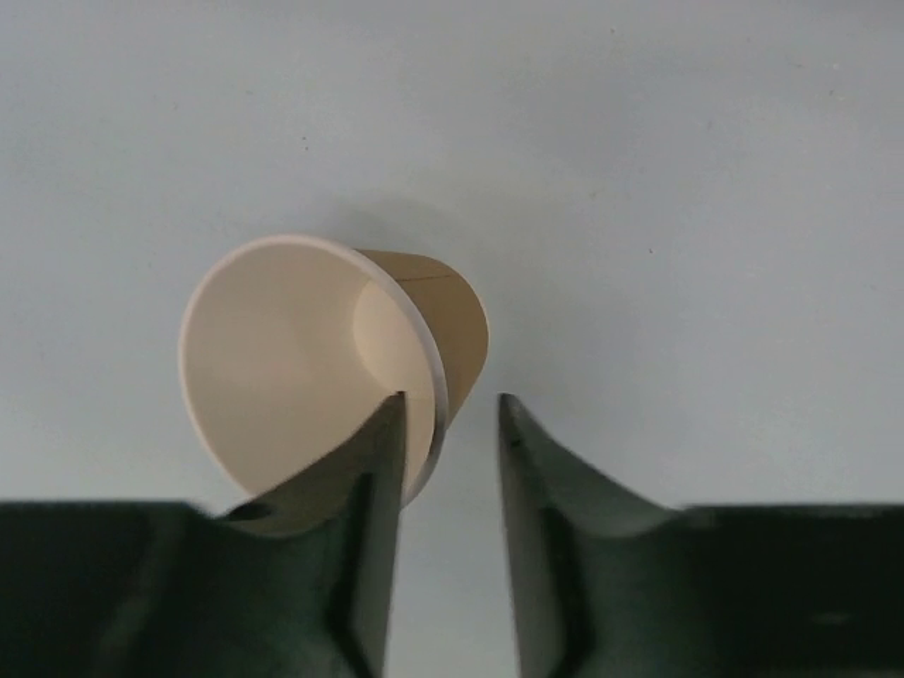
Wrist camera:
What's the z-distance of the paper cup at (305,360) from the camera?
about 21.9 centimeters
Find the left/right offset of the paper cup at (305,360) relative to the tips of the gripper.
left by 5.8 centimeters
